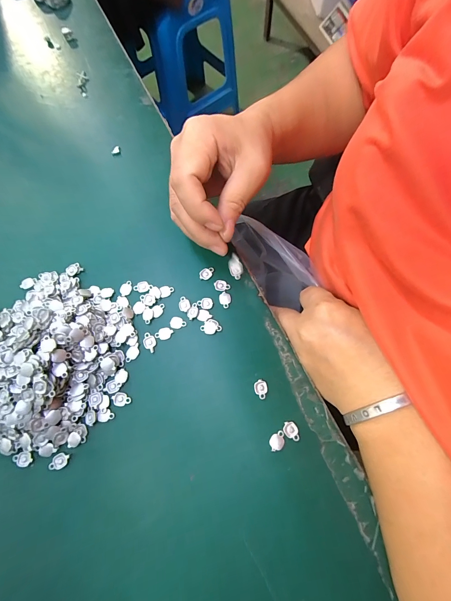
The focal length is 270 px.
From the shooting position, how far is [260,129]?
0.667ft

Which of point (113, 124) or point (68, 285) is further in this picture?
point (113, 124)

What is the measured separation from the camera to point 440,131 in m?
0.144

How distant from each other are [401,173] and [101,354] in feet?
0.783

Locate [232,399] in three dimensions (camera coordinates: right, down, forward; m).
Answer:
(0.006, 0.076, 0.209)

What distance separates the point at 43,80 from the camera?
0.323 m

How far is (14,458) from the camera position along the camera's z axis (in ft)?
0.646

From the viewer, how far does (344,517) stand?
0.604ft

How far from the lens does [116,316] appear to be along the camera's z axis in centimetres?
22.7

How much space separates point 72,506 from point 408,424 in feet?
0.753

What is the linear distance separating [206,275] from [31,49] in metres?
0.380

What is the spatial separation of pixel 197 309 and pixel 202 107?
1.189m

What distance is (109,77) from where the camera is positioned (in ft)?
1.058

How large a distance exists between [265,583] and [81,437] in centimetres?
15.7

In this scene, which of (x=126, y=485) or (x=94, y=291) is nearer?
(x=126, y=485)

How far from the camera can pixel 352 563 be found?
0.576ft

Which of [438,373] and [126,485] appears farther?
[126,485]

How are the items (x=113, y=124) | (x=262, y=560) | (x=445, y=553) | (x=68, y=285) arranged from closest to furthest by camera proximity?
1. (x=445, y=553)
2. (x=262, y=560)
3. (x=68, y=285)
4. (x=113, y=124)

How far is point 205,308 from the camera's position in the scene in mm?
230

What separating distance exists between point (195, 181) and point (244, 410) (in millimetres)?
166

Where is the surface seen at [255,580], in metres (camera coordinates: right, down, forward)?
(0.019, 0.180, 0.175)

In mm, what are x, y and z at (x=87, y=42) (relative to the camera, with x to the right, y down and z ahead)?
(-175, -328, 346)

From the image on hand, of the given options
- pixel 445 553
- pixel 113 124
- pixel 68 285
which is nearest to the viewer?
pixel 445 553
